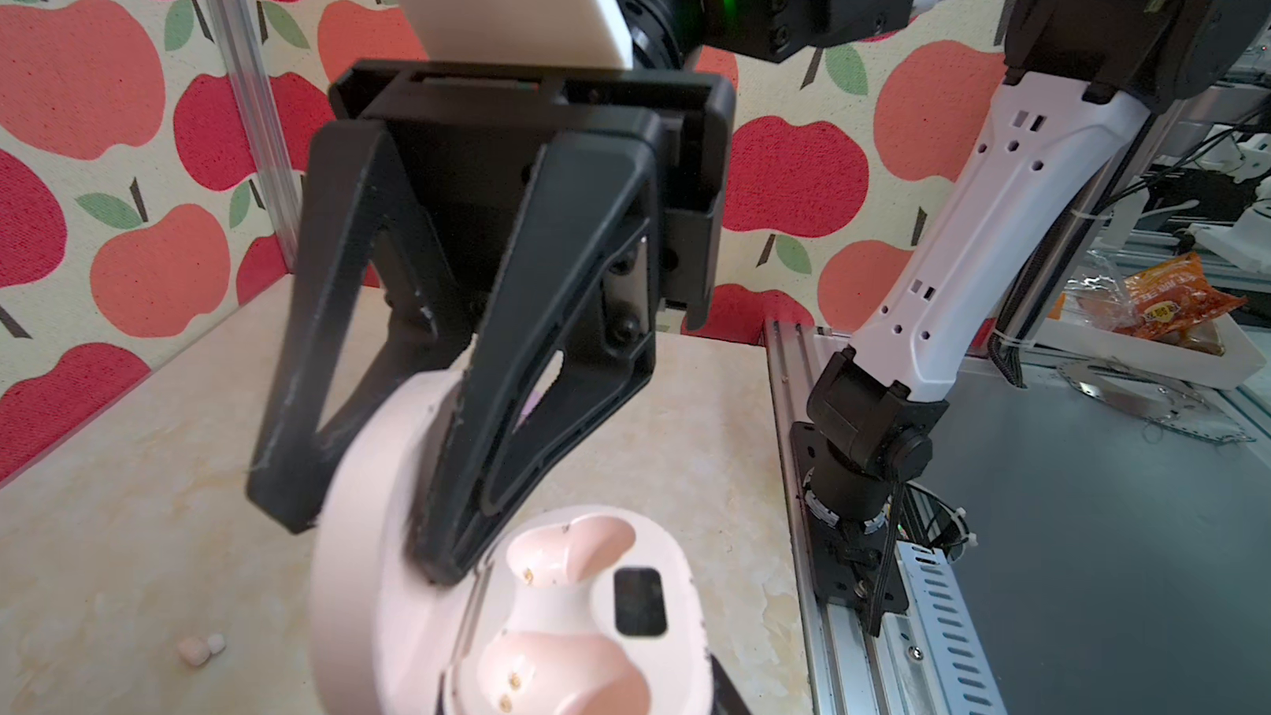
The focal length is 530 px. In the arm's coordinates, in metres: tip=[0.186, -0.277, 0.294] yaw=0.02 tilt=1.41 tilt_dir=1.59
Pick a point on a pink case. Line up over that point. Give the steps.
Pink case: at (568, 650)
Going straight down, the gripper lands at: (578, 675)
Offset right in the image ≈ -0.002 m
Offset up in the image ≈ -0.006 m, ignoring height (the point only appears above the landing spot because of the viewpoint)
Image right, in the arm's axes = (cos(yaw), sin(yaw)) = (cos(0.02), sin(0.02)) = (1.000, 0.020)
Image up, in the arm's axes = (-sin(yaw), cos(yaw)) = (-0.020, 1.000)
Move = offset right * image right + offset up * image up = -0.002 * (1.000, 0.020) + (-0.006) * (-0.020, 1.000) = (-0.002, -0.006) m
New position = tip + move = (0.186, -0.277) + (-0.002, -0.006) = (0.184, -0.283) m
Length of the move = sqrt((-0.002)^2 + (-0.006)^2) = 0.006 m
Already lined up (within 0.02 m)? 0.006 < 0.02, so yes
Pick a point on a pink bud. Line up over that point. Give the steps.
Pink bud: at (199, 648)
Going straight down, the gripper lands at: (578, 675)
Offset right in the image ≈ -0.259 m
Offset up in the image ≈ 0.147 m
Image right, in the arm's axes = (cos(yaw), sin(yaw)) = (cos(0.02), sin(0.02)) = (1.000, 0.020)
Image up, in the arm's axes = (-sin(yaw), cos(yaw)) = (-0.020, 1.000)
Move = offset right * image right + offset up * image up = -0.259 * (1.000, 0.020) + 0.147 * (-0.020, 1.000) = (-0.262, 0.142) m
New position = tip + move = (0.186, -0.277) + (-0.262, 0.142) = (-0.076, -0.135) m
Length of the move = sqrt((-0.262)^2 + 0.142^2) = 0.298 m
Already lined up (within 0.02 m)? 0.298 >= 0.02, so no
